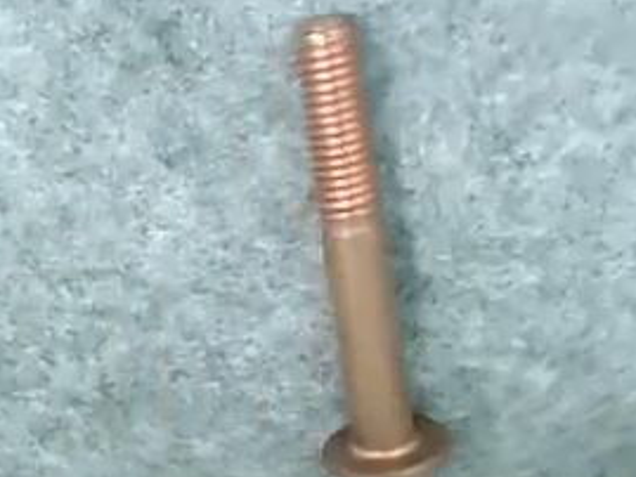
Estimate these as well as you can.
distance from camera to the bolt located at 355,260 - 16 centimetres
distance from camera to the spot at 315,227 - 17 centimetres
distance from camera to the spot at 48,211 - 17 centimetres
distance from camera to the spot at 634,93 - 16 centimetres
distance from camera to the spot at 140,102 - 16 centimetres
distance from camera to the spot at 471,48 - 16 centimetres
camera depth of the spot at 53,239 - 17 centimetres
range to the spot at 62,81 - 16 centimetres
